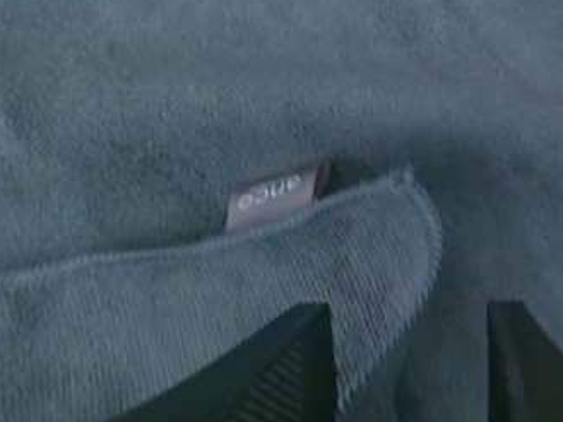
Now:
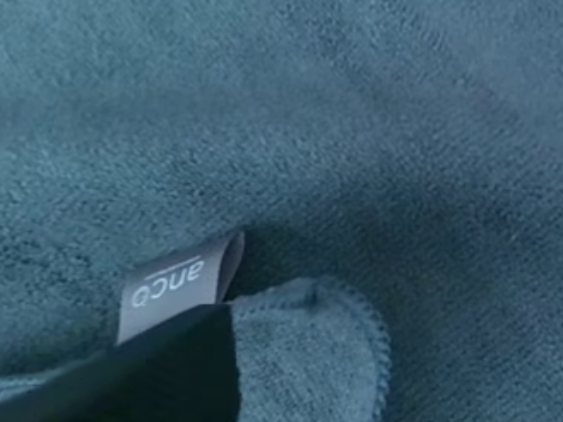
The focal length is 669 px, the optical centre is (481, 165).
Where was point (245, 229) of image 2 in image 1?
[330, 162]
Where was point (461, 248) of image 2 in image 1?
[493, 191]
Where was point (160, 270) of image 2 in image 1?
[262, 184]
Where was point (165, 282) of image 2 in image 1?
[267, 192]
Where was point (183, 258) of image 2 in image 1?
[283, 176]
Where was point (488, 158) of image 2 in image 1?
[519, 127]
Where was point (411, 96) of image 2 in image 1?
[465, 78]
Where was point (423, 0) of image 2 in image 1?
[480, 13]
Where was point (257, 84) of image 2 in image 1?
[350, 60]
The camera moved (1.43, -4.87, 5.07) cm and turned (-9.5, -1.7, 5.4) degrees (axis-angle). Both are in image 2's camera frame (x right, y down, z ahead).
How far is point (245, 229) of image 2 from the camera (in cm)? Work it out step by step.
Match in image 1: (330, 162)
Lens distortion: small
With the camera's turn undone = (330, 162) rotated by (9.5, 1.7, -5.4) degrees = (344, 64)
Parallax in y = 64 - 229 = -165 px
Pixels from centre = 64 - 165 = -101 px
Depth = (focal length * move down - pixels from centre * move ahead) / parallax = (669 * (-4.87) - (-101) * 5.07) / (-165) = (-3258.03 - (-512.07)) / (-165) = -2745.96 / (-165) = 16.6 cm
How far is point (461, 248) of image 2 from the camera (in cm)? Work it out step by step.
Match in image 1: (493, 191)
Lens distortion: small
With the camera's turn undone = (493, 191) rotated by (9.5, 1.7, -5.4) degrees = (510, 78)
Parallax in y = 78 - 248 = -170 px
Pixels from centre = 78 - 165 = -87 px
Depth = (focal length * move down - pixels from centre * move ahead) / parallax = (669 * (-4.87) - (-87) * 5.07) / (-170) = (-3258.03 - (-441.09)) / (-170) = -2816.94 / (-170) = 16.6 cm
